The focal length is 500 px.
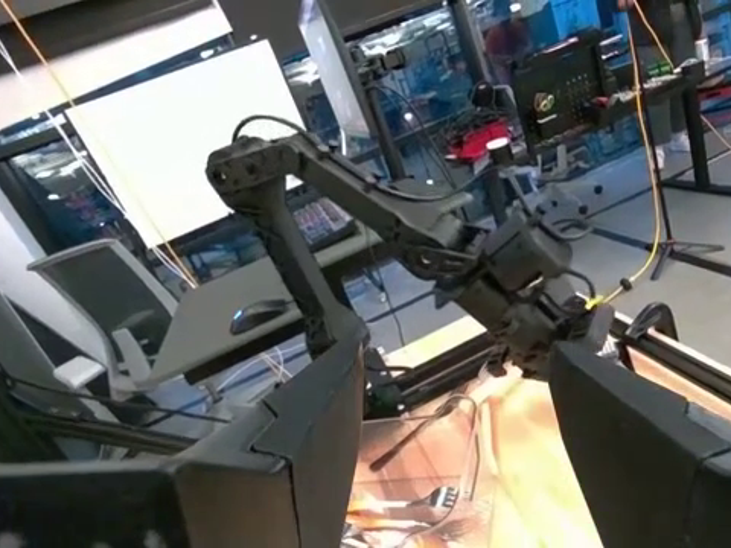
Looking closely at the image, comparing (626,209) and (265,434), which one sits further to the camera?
(626,209)

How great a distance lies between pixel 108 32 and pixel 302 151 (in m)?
3.213

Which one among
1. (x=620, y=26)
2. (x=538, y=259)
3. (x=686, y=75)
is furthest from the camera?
(x=620, y=26)

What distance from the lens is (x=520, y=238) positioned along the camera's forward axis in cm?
46.4

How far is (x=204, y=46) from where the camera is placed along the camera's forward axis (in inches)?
124.39

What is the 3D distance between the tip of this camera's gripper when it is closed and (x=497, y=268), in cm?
39.6

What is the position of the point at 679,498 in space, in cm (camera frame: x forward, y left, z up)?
(5.9, -4.1, -2.9)

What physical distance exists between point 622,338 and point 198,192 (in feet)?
9.609

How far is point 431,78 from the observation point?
11.806 feet

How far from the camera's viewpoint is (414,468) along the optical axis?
597 millimetres

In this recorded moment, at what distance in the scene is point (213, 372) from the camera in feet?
3.560

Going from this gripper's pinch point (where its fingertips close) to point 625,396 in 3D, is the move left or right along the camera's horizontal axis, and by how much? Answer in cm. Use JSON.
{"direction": "right", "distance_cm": 1.8}

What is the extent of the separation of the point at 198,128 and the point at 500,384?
2860 millimetres

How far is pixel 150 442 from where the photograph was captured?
645mm

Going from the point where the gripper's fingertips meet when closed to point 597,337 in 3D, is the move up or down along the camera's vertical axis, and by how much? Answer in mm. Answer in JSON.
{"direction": "down", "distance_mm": 44}

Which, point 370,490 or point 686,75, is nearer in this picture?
point 370,490

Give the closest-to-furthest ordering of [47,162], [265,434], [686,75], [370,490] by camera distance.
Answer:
[265,434] < [370,490] < [686,75] < [47,162]

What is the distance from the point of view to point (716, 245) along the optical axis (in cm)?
233.6

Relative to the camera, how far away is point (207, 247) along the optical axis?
344.3 cm

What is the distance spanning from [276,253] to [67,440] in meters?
0.349

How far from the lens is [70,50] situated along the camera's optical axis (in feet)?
10.183

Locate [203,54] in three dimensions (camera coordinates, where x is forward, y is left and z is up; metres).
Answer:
(3.147, 0.984, 1.352)

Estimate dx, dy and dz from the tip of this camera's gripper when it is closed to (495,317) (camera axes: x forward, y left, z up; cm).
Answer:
(41.0, -11.7, -2.8)

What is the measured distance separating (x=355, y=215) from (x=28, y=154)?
11.578 ft

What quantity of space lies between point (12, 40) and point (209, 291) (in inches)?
102.78

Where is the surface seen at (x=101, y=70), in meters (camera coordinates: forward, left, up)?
(3.152, 1.577, 1.225)

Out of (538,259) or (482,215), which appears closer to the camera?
(538,259)
